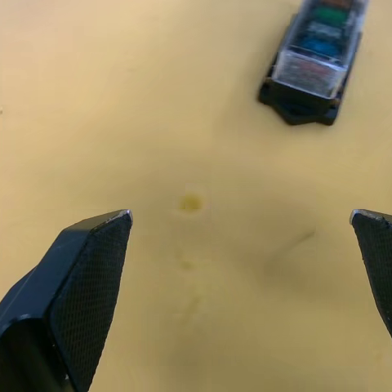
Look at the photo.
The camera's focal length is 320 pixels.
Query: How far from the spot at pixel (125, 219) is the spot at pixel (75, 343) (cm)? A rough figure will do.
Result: Approx. 4 centimetres.
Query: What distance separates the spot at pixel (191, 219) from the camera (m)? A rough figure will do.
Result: Approx. 0.17 metres.
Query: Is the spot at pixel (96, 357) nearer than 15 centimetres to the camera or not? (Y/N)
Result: Y.
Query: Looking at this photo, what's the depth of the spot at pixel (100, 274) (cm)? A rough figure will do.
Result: Approx. 8 centimetres.
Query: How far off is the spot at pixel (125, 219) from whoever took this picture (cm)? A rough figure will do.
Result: Approx. 10 centimetres.
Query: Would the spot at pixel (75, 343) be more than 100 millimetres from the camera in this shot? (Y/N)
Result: N.
